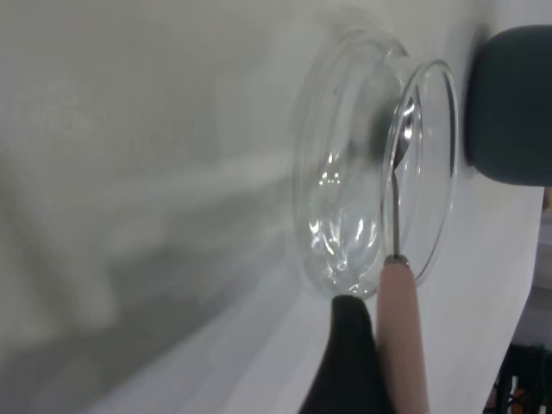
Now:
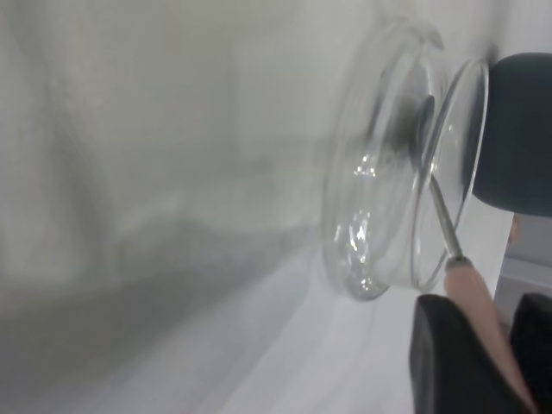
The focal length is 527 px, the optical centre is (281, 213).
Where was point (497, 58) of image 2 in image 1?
[488, 35]
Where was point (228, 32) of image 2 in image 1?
[175, 87]
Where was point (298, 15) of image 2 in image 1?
[245, 54]
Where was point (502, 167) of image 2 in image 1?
[504, 145]
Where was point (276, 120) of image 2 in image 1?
[239, 150]
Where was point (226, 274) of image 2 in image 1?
[210, 294]
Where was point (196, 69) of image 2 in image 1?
[147, 125]
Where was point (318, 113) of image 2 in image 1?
[284, 135]
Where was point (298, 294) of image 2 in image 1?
[293, 300]
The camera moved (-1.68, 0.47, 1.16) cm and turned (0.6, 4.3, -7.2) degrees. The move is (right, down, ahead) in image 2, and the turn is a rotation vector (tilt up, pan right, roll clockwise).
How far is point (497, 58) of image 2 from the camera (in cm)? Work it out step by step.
Same point in image 1: (488, 35)
Lens distortion: small
With the camera's turn undone = (488, 35) rotated by (-0.6, -4.3, 7.2) degrees = (463, 70)
Disparity in x = 463 - 497 = -34 px
Pixels from centre = 463 - 281 = 182 px
Depth = (focal length · move right - pixels from centre · move ahead) / disparity = (527 · (-1.68) - 182 · 1.16) / (-34) = (-885.36 - 211.12) / (-34) = -1096.48 / (-34) = 32.2 cm
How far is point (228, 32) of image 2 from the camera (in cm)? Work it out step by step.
Same point in image 1: (175, 87)
Lens distortion: small
With the camera's turn undone = (175, 87) rotated by (-0.6, -4.3, 7.2) degrees = (150, 76)
Disparity in x = 150 - 228 = -78 px
Pixels from centre = 150 - 281 = -131 px
Depth = (focal length · move right - pixels from centre · move ahead) / disparity = (527 · (-1.68) - (-131) · 1.16) / (-78) = (-885.36 - (-151.96)) / (-78) = -733.4 / (-78) = 9.4 cm
